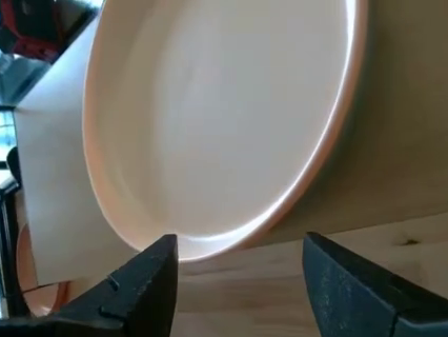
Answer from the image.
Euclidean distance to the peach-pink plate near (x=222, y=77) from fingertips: 0.113 m
